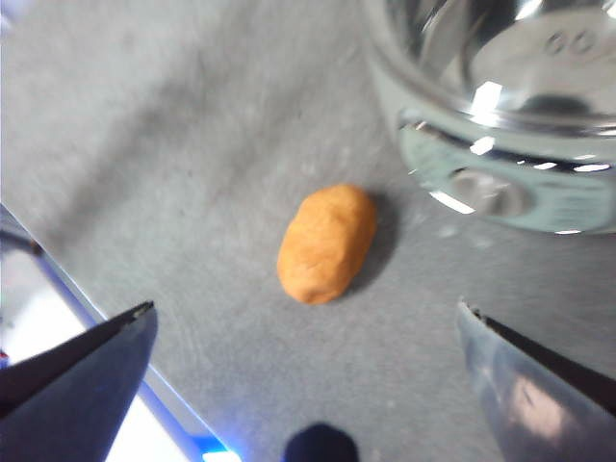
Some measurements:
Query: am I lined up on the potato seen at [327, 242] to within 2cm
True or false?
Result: False.
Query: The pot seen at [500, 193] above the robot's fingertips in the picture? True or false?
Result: True.
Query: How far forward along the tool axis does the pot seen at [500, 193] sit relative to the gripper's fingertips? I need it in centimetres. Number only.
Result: 10.1
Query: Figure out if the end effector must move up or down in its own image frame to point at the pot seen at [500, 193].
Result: up
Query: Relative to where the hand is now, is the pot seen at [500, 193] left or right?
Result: right
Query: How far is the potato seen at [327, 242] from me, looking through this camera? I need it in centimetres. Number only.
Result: 28.8
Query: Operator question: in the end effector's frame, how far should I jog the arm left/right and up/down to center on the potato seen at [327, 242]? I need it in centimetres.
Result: right by 0.7, down by 4.0
